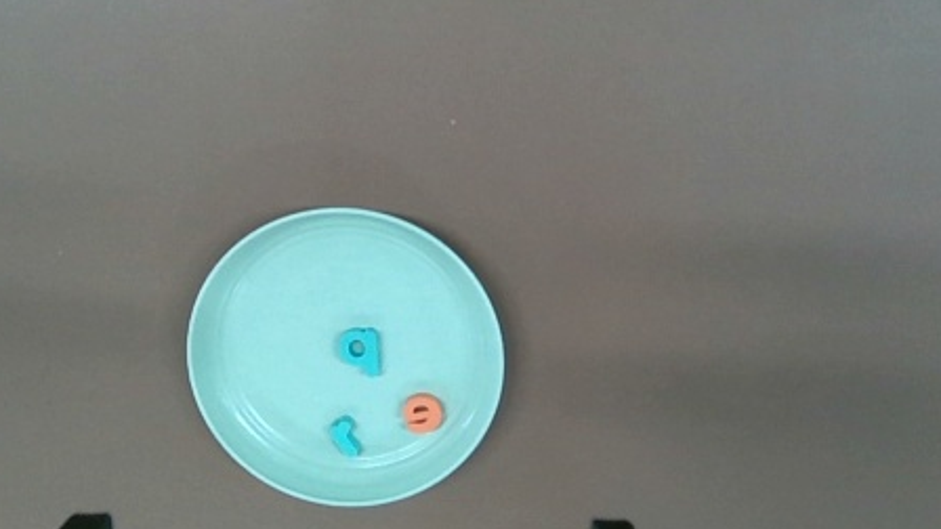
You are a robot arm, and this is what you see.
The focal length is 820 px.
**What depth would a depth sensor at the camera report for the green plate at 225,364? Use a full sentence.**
The depth of the green plate at 225,364 is 0.528 meters.

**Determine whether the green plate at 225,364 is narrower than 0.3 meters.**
yep

